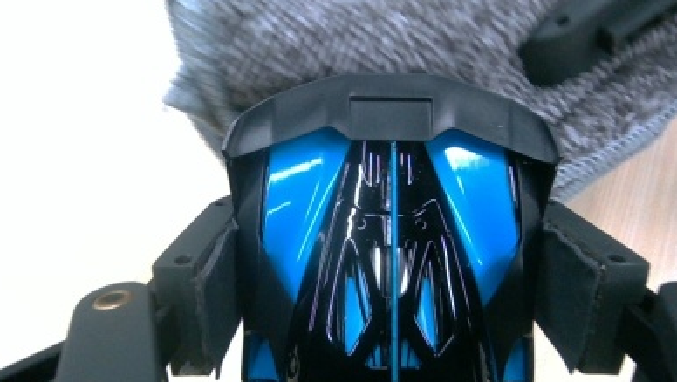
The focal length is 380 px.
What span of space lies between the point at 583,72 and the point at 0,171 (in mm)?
249

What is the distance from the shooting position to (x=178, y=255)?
6.6 centimetres

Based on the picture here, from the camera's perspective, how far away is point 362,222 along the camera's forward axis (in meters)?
0.076

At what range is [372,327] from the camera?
73mm

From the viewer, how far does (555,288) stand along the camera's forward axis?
0.070 metres

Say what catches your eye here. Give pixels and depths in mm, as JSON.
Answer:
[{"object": "glossy blue-and-black toy car", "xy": [393, 271], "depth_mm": 74}]

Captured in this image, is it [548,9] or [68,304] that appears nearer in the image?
[548,9]

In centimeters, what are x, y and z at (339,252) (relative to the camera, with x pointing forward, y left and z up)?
(7.5, 0.0, -1.2)

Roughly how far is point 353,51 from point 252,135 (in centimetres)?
4.4

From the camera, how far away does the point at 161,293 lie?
63mm

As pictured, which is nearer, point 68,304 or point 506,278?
point 506,278

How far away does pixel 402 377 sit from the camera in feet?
0.239

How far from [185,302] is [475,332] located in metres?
0.054

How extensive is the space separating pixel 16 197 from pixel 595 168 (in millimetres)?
239

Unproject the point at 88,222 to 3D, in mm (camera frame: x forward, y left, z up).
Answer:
(176, 116, -15)

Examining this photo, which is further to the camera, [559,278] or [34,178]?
[34,178]

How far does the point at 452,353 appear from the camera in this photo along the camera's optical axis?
2.86 inches

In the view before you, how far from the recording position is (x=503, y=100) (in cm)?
7.4
